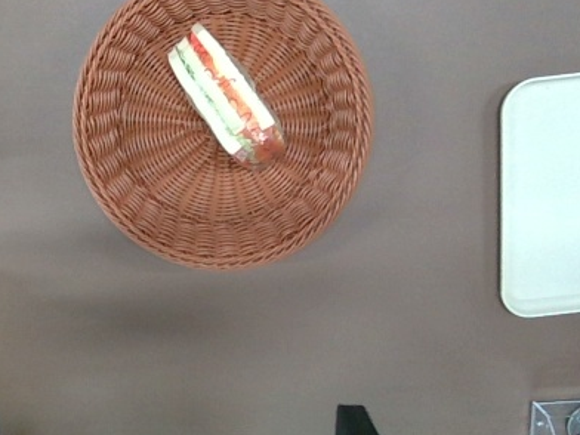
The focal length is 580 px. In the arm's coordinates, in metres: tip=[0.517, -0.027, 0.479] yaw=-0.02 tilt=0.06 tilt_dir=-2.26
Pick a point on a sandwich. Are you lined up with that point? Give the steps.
Sandwich: pixel (225, 95)
Going straight down, the gripper lands at: (216, 186)
Gap right in the image ≈ 0.012 m
Gap up in the image ≈ 0.093 m
Image right, in the arm's axes = (cos(yaw), sin(yaw)) = (cos(-0.02), sin(-0.02)) = (1.000, -0.020)
Image up, in the arm's axes = (-sin(yaw), cos(yaw)) = (0.020, 1.000)
Move = gap right × image right + gap up × image up = 0.012 × (1.000, -0.020) + 0.093 × (0.020, 1.000) = (0.014, 0.093) m
New position = tip + move = (0.517, -0.027) + (0.014, 0.093) = (0.531, 0.066) m
Length of the move = √(0.014² + 0.093²) = 0.094 m
Lined up (within 0.02 m)? 0.094 ≥ 0.02, so no
